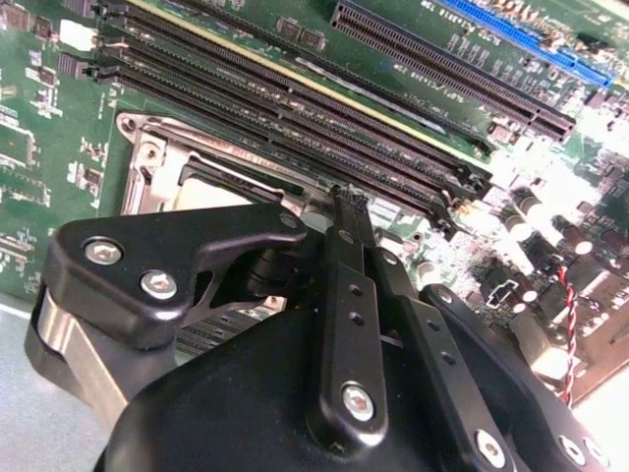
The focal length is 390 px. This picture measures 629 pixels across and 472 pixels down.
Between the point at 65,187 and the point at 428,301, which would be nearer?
the point at 428,301

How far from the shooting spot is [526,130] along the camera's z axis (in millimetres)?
141

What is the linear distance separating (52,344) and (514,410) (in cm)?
10.1

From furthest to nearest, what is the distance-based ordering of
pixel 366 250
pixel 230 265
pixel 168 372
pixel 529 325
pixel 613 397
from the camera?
pixel 529 325 > pixel 613 397 > pixel 366 250 > pixel 230 265 > pixel 168 372

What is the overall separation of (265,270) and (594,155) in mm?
131

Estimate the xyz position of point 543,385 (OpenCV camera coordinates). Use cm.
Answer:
(5.6, 3.7, 9.4)

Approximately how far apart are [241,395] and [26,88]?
15.4 centimetres

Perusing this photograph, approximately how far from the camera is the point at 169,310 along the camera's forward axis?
6.9 centimetres

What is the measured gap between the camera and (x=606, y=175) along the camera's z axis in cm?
14.8

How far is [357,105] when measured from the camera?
0.114 m

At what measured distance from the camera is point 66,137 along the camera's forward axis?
157 millimetres

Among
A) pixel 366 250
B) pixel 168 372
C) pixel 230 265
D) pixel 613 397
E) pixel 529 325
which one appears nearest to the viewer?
pixel 168 372

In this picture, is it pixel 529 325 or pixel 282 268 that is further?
pixel 529 325

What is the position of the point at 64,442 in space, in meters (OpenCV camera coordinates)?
(-0.106, 0.089, 0.164)

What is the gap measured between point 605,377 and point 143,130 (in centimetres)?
20.5

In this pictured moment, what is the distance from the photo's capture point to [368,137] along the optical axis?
14.7cm

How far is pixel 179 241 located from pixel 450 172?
0.347ft

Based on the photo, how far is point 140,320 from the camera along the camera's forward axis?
66 mm

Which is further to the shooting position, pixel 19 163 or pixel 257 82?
pixel 19 163

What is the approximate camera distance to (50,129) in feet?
0.511

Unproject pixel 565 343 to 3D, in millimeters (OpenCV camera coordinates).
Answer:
(105, 46, 160)

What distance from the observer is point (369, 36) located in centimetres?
12.1

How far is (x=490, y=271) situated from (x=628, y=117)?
7.6 cm
